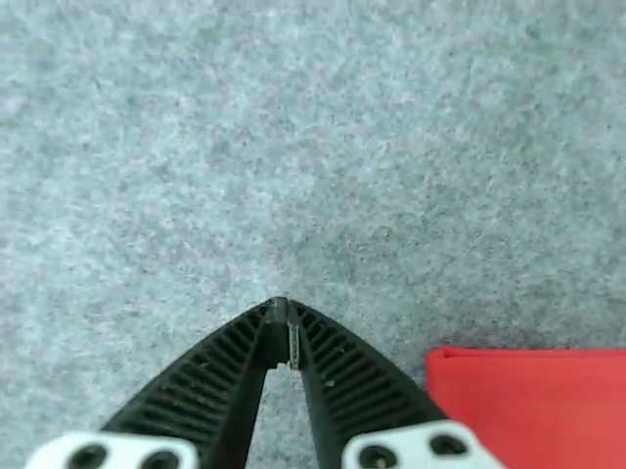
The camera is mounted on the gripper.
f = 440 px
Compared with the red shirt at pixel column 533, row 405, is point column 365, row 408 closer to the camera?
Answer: Yes.
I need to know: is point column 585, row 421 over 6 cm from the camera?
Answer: Yes.
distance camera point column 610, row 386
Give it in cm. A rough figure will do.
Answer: Depth: 14 cm.
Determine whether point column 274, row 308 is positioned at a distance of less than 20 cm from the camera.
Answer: Yes.
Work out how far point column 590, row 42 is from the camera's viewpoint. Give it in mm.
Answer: 121 mm, roughly.
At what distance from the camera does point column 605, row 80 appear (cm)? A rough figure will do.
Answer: Estimated at 12 cm.
